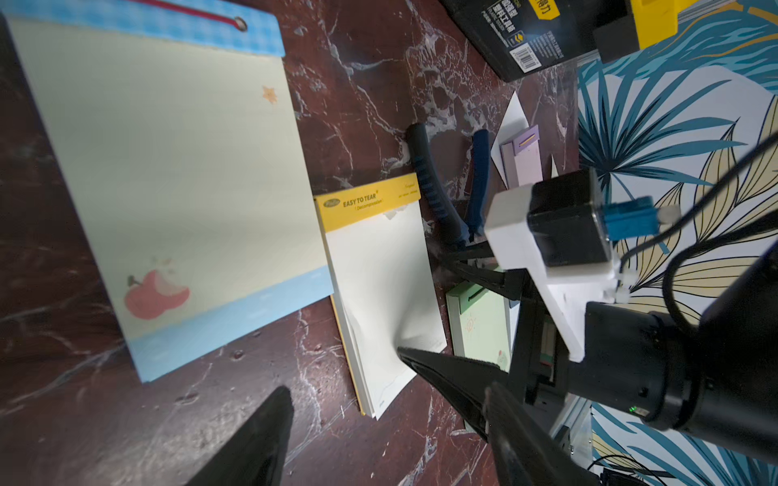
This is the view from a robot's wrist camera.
the blue header located at (103, 17) above/below tool axis (wrist cam) = up by 11.2 centimeters
gripper lateral delta to the blue header located at (103, 17) = left by 10.2 centimeters
depth at the blue header located at (103, 17) = 9.8 centimeters
